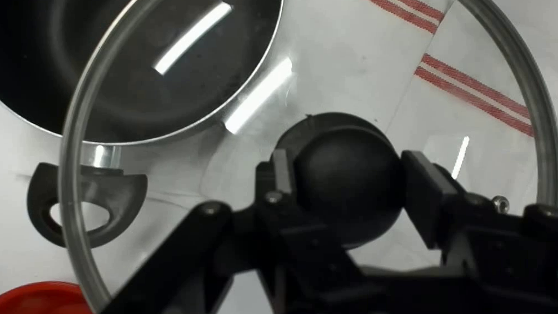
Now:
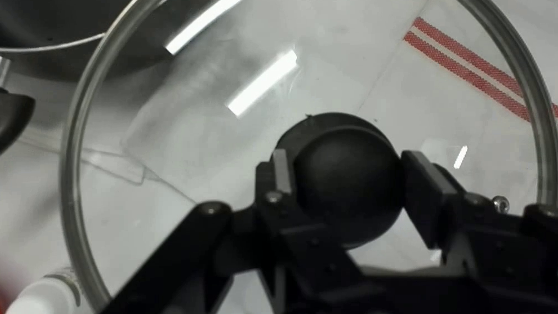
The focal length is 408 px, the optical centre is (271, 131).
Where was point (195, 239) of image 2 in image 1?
on the gripper
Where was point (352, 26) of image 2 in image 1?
[372, 68]
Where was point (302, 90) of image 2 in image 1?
hidden
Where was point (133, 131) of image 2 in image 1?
[203, 175]
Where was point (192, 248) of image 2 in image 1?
on the gripper
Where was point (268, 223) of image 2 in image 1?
on the gripper
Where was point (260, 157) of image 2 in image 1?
hidden
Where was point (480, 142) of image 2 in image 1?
[485, 154]
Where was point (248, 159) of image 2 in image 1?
hidden
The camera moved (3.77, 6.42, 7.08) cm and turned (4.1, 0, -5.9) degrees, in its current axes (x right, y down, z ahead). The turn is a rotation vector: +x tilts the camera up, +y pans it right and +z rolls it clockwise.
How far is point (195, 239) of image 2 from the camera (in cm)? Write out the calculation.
Same point in image 1: it moves with the camera, so can't triangulate
Depth by eye ≈ 10.5 cm
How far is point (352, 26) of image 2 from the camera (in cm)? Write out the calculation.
Same point in image 1: (372, 68)
Lens distortion: small
Without the rotation = (372, 68) rotated by (-4.1, 0, 5.9) degrees = (376, 108)
Shift in y = 108 − 26 = 82 px
Pixels from centre = 108 − 131 = -23 px
Depth = (focal length × move down − pixels from centre × move ahead) ÷ shift = (408 × 6.42 − (-23) × 7.08) ÷ 82 = (2619.36 − (-162.84)) ÷ 82 = 2782.2 ÷ 82 = 33.9 cm
